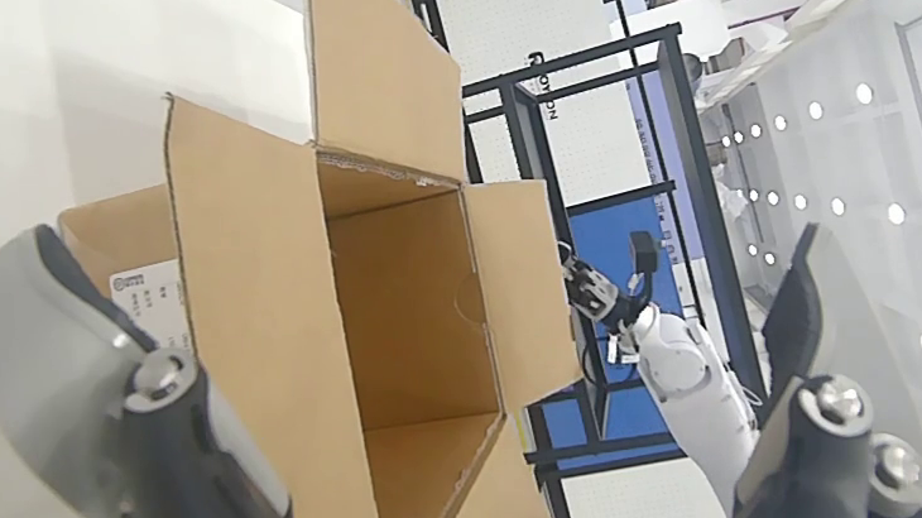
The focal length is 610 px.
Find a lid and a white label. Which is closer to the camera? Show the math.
Lid: at (513, 231), depth ≈ 62.7 cm
White label: at (148, 292), depth ≈ 31.4 cm
Compare the depths: 31.4 < 62.7
Answer: white label
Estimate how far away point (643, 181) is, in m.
3.30
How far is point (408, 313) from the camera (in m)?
0.58
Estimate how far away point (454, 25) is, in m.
3.39
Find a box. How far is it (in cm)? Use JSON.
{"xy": [373, 310], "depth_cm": 59.1}
